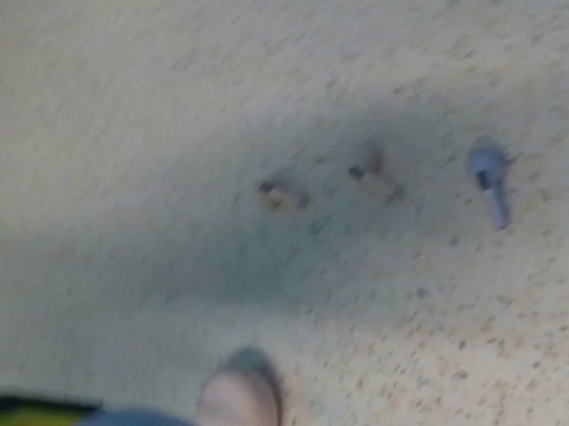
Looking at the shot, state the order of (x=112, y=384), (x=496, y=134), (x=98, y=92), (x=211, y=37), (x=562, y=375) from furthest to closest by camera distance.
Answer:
(x=98, y=92), (x=112, y=384), (x=211, y=37), (x=496, y=134), (x=562, y=375)

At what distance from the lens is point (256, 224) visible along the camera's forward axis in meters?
0.386

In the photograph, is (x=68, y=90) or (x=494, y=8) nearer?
(x=494, y=8)

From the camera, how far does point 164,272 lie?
0.444 metres

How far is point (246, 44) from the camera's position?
413mm

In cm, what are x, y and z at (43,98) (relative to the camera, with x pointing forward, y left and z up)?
(60.0, 19.1, 9.2)

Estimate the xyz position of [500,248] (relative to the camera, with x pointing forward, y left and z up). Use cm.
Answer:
(27.5, -8.5, -1.4)

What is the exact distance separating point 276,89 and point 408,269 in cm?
13.4

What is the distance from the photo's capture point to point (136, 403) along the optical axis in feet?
1.469

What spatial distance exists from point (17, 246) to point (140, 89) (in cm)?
19.3

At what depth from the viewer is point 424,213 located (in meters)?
0.305

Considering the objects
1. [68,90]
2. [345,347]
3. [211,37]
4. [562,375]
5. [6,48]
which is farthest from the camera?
[6,48]

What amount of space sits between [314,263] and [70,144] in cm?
27.8

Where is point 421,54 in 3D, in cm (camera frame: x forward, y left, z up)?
(31.7, -6.1, 7.1)

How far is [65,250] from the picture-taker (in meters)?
0.540

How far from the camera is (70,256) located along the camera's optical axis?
1.746 ft

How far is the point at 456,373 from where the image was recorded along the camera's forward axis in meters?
0.284

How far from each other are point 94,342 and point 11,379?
0.411 ft

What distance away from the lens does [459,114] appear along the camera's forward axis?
29.8 centimetres

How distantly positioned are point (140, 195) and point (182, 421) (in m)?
0.328

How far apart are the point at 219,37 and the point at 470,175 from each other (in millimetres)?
208

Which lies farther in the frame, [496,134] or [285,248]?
[285,248]

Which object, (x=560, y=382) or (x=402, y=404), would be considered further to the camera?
(x=402, y=404)
